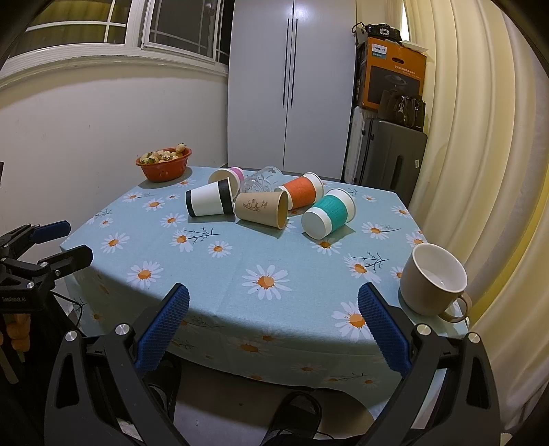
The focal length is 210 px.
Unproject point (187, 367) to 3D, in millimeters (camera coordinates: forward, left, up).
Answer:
(496, 254, -421)

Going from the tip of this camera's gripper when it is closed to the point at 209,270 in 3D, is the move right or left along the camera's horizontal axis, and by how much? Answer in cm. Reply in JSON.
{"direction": "left", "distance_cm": 9.3}

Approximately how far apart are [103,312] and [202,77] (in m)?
1.444

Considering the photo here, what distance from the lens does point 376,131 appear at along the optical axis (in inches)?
40.20

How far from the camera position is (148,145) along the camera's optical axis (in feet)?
2.798

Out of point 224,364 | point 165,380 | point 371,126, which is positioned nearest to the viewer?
point 224,364

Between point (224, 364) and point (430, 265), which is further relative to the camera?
point (224, 364)

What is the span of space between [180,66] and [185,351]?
1.320 meters

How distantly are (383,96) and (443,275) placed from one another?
1.237 meters

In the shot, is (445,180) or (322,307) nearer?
(322,307)

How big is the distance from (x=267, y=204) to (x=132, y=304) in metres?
0.291

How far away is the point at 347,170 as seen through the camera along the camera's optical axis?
158.8 centimetres

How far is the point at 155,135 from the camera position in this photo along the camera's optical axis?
0.885 metres

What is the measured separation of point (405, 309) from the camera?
240 mm

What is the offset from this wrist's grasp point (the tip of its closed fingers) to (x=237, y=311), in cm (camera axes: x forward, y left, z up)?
(11.1, 4.3, -6.5)

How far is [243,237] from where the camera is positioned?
367 mm

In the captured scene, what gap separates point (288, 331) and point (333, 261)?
145 mm

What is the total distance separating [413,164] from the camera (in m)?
1.029

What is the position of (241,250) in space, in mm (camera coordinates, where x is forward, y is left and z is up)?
(339, 49, -36)

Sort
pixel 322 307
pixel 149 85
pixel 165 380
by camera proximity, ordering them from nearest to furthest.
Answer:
pixel 322 307 → pixel 165 380 → pixel 149 85

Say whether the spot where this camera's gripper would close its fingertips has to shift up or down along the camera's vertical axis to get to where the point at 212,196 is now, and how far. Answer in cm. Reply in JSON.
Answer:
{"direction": "up", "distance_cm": 9.6}

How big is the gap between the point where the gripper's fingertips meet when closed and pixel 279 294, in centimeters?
14.6

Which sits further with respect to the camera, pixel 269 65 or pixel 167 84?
pixel 269 65

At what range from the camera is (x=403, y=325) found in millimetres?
69

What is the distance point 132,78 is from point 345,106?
56.75 inches

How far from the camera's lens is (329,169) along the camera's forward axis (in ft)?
5.526

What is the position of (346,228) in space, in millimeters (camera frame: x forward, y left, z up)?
(406, -150, 0)
